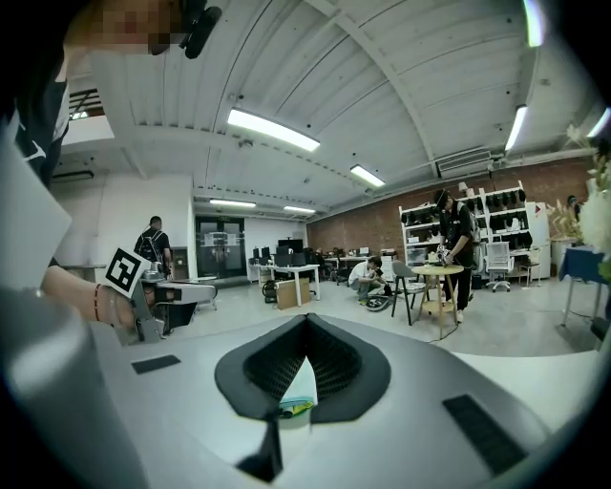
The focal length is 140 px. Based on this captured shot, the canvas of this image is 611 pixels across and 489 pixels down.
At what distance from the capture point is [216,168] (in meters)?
2.483

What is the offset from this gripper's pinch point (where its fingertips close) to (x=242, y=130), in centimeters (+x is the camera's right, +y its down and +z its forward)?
(-95.5, -174.2, 159.9)

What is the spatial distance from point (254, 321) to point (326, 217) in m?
4.912

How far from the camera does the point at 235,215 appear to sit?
15.522 feet

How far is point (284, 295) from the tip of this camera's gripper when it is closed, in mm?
2681

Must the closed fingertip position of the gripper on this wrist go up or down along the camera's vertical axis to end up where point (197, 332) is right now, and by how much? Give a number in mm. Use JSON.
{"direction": "down", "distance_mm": 1224}

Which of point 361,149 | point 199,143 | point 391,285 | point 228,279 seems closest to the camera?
point 199,143

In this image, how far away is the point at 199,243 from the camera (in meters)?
4.479

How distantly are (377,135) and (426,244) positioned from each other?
264.9cm

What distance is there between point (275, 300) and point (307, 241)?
401.2 centimetres

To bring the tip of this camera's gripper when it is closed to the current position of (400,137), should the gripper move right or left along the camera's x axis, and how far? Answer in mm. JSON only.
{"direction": "right", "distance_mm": 1646}

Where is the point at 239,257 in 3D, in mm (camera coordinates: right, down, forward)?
(-2633, 507, 5297)

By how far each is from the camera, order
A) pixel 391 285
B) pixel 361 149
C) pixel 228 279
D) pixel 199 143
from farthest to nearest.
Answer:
pixel 228 279, pixel 391 285, pixel 361 149, pixel 199 143

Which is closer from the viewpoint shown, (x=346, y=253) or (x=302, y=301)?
(x=302, y=301)

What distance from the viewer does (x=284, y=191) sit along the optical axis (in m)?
4.088

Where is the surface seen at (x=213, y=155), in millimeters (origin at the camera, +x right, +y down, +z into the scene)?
(-1677, -1599, 2082)

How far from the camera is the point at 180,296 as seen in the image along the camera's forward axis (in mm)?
180

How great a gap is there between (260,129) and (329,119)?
1.042 meters

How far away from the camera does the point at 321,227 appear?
6.419m

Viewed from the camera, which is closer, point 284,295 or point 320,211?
point 284,295

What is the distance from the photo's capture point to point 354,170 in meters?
2.485

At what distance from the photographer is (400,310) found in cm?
192.0

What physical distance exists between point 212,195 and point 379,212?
4.970 meters

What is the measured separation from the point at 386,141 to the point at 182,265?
431.4 centimetres

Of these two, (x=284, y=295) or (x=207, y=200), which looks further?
(x=207, y=200)

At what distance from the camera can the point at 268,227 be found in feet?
19.747

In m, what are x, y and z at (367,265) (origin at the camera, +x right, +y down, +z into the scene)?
(1.126, 0.388, 2.582)
